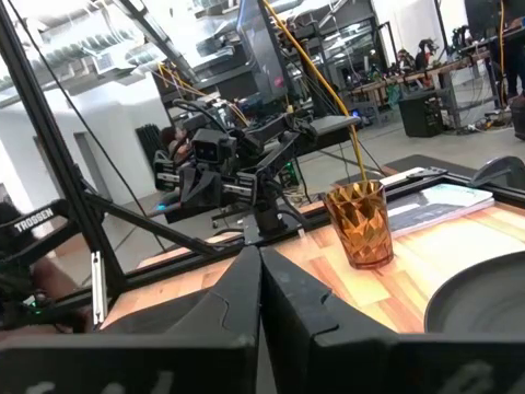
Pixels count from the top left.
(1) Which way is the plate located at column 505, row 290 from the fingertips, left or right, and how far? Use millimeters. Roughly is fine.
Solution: right 272
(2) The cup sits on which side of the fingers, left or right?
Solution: right
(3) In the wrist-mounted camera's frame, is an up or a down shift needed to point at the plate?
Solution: down
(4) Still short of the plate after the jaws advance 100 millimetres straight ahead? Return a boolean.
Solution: true
